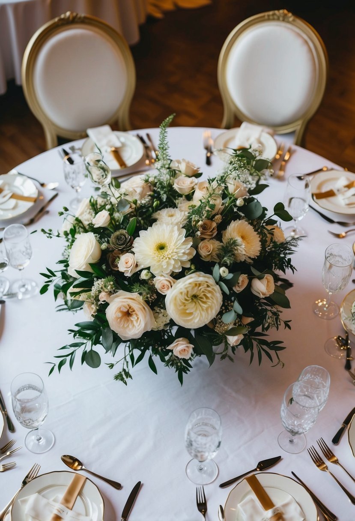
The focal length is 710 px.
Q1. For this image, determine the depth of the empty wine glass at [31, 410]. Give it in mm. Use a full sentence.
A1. The empty wine glass at [31, 410] has a depth from the camera of 1823 mm.

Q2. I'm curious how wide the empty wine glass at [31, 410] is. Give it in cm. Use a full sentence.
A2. Edge to edge, the empty wine glass at [31, 410] spans 9 cm.

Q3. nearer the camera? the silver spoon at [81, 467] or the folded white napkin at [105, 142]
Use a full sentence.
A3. Looking at the silver spoon at [81, 467] and the folded white napkin at [105, 142], the camera sits closer to the silver spoon.

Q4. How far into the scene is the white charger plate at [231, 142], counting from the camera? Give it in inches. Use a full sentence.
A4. From where the picture was taken, the white charger plate at [231, 142] is about 102 in away.

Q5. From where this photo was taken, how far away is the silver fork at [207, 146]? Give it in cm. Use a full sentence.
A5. The z-distance from the camera to the silver fork at [207, 146] is 257 cm.

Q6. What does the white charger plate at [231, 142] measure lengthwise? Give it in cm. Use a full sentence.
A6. A ruler laid along the white charger plate at [231, 142] would read about 23 cm.

